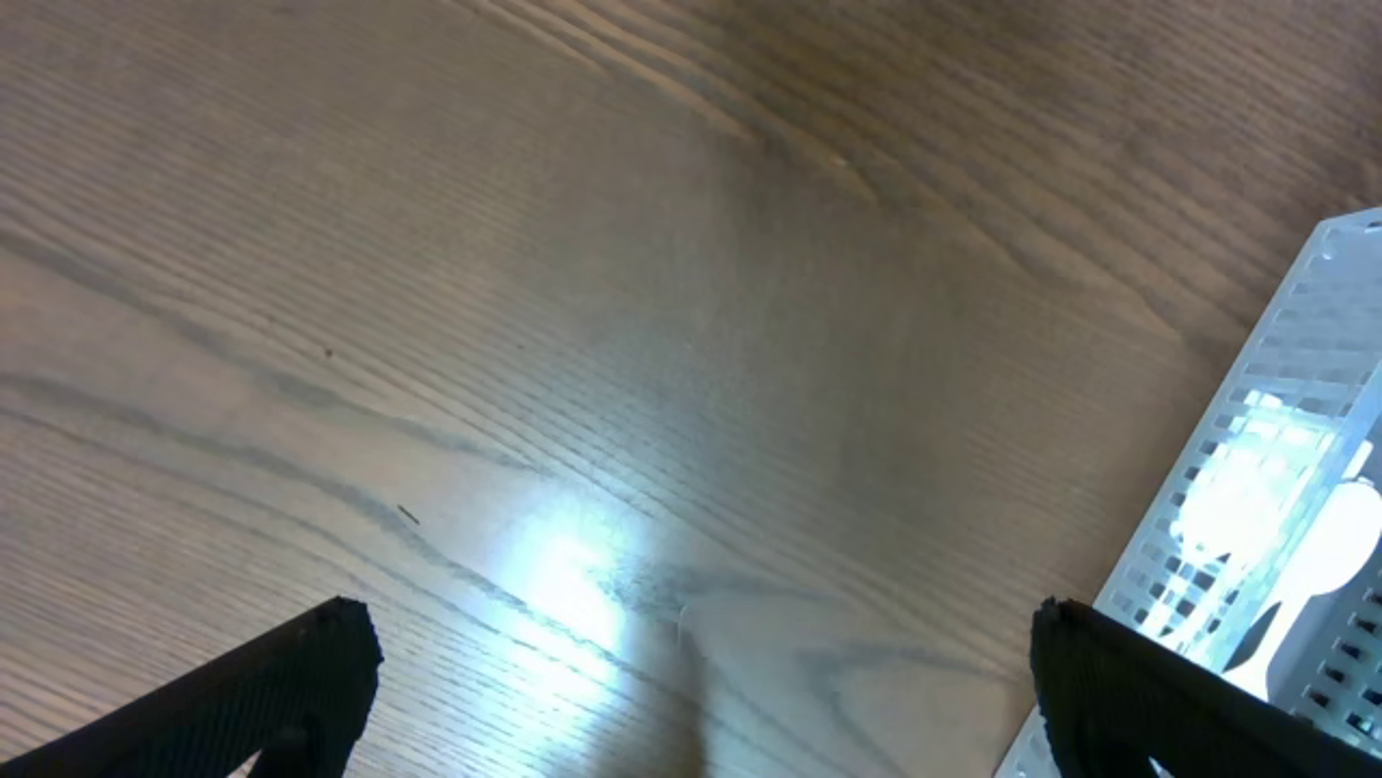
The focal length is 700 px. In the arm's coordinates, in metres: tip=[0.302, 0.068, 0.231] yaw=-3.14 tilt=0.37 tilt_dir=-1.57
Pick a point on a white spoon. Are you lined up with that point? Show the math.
White spoon: at (1331, 554)
Going straight down, the gripper lands at: (694, 416)
Offset right in the picture ≈ 0.298 m
Offset up in the picture ≈ -0.060 m
Picture right, in the arm's axes = (cos(yaw), sin(yaw)) = (cos(-3.14), sin(-3.14)) = (-1.000, -0.002)
Picture up, in the arm's axes = (-sin(yaw), cos(yaw)) = (0.002, -1.000)
Move = offset right × picture right + offset up × picture up = 0.298 × (-1.000, -0.002) + (-0.060) × (0.002, -1.000) = (-0.298, 0.059) m
New position = tip + move = (0.302, 0.068) + (-0.298, 0.059) = (0.004, 0.127) m
Distance to move = √((-0.298)² + 0.059²) = 0.304 m
Lined up (within 0.02 m)? 0.304 ≥ 0.02, so no
